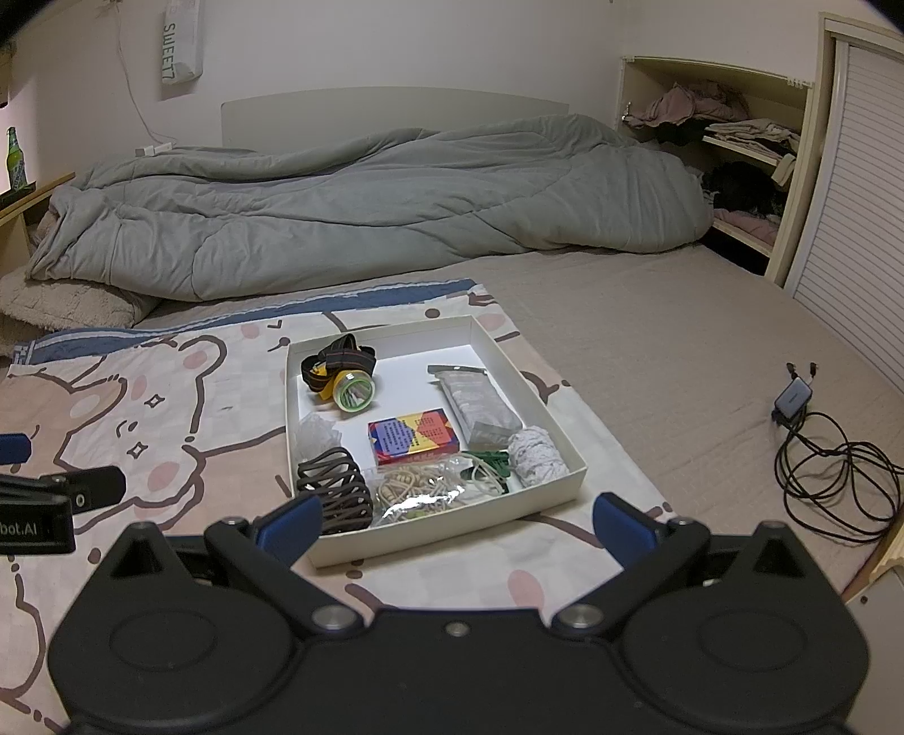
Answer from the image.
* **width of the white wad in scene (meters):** 0.049
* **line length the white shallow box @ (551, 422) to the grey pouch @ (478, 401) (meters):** 0.095
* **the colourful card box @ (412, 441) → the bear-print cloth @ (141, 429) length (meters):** 0.385
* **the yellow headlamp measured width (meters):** 0.085
